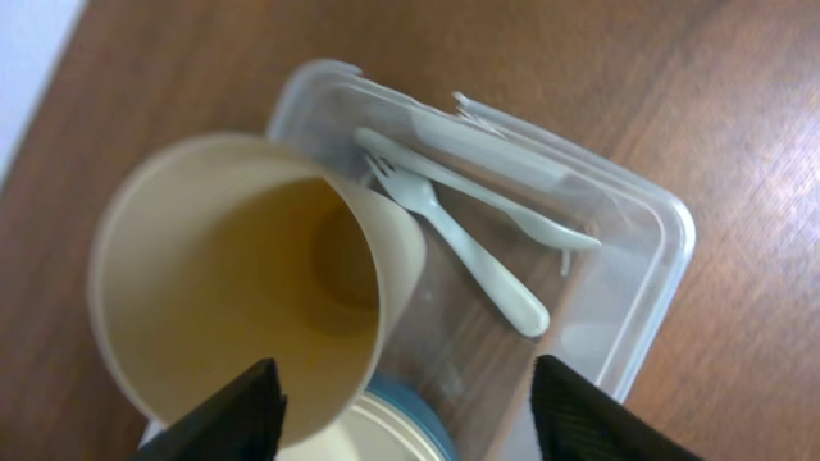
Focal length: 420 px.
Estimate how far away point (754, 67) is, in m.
0.243
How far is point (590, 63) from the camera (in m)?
0.260
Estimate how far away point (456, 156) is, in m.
0.275
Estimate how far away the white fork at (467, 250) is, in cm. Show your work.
Real size ~ 15.0 cm
Edge pixels: (381, 159), (544, 331)
Size in the image = sqrt((544 - 381)**2 + (331 - 159)**2) = 237 px
Distance = focal length * real size / size in the image = 420 * 15.0 / 237 = 26.6 cm
